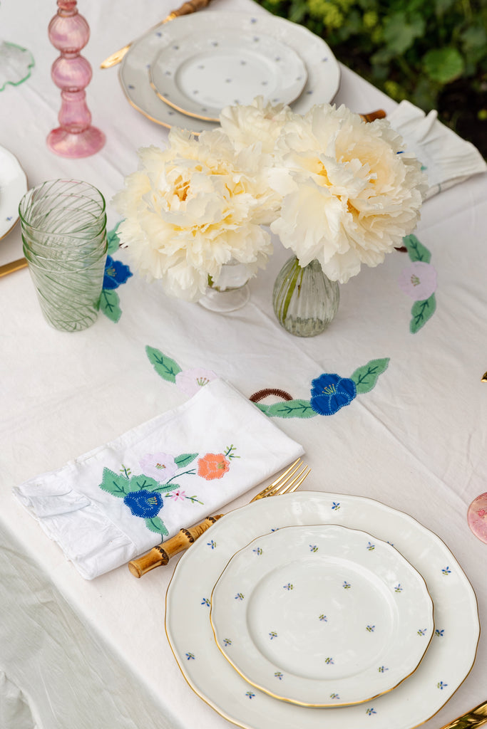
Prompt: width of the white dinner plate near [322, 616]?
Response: approximately 18.3 cm

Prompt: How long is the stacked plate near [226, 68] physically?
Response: approximately 26.8 cm

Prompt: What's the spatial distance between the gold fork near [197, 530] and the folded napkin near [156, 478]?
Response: approximately 7.3 cm

